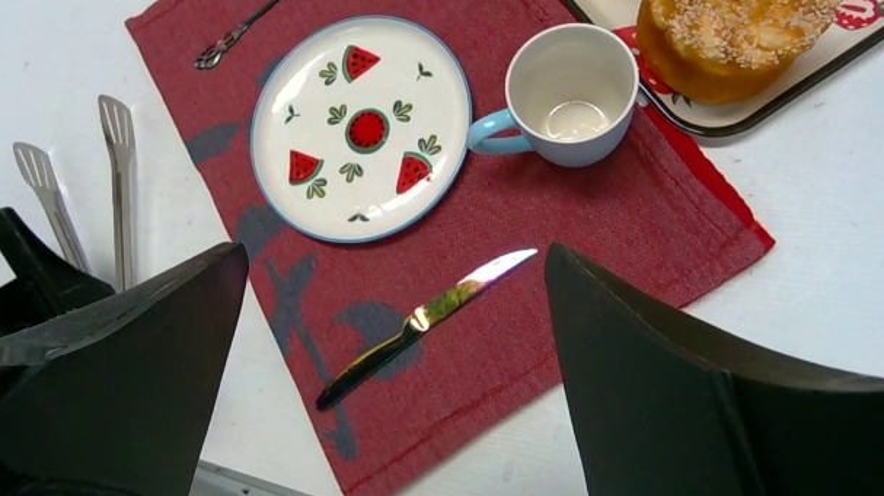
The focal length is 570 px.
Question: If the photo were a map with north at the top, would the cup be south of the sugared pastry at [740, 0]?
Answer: yes

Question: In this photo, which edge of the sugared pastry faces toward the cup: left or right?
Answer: left

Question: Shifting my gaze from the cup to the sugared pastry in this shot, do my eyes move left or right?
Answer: right

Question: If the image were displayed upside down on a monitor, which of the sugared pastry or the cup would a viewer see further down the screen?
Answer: the sugared pastry

